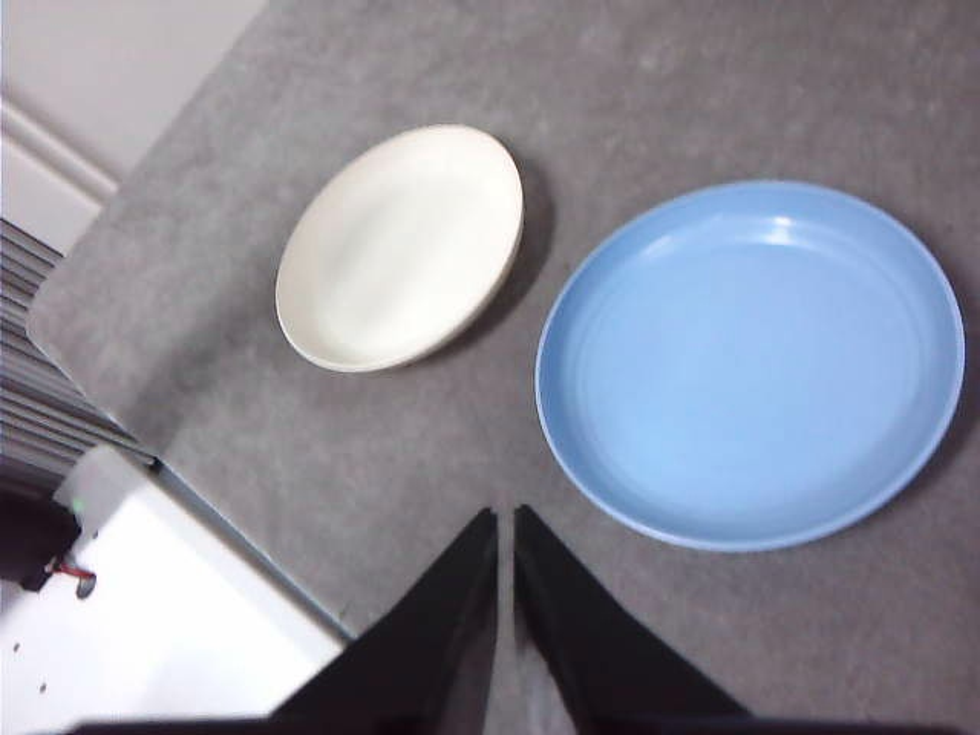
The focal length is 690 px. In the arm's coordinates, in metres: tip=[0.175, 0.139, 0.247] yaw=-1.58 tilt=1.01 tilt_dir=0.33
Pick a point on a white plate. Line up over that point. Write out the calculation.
White plate: pixel (400, 244)
Going straight down, the gripper lands at: (750, 688)
Gap right in the picture: about -0.190 m
Gap up in the picture: about 0.303 m
Picture right, in the arm's axes = (cos(yaw), sin(yaw)) = (cos(-1.58), sin(-1.58)) = (-0.009, -1.000)
Picture up, in the arm's axes = (-sin(yaw), cos(yaw)) = (1.000, -0.009)
Move = gap right * picture right + gap up * picture up = -0.190 * (-0.009, -1.000) + 0.303 * (1.000, -0.009) = (0.305, 0.187) m
Goal = tip + move = (0.175, 0.139) + (0.305, 0.187) = (0.480, 0.326) m
Length of the move = sqrt(0.305^2 + 0.187^2) = 0.358 m
Already lined up (within 0.02 m)? 0.358 >= 0.02, so no
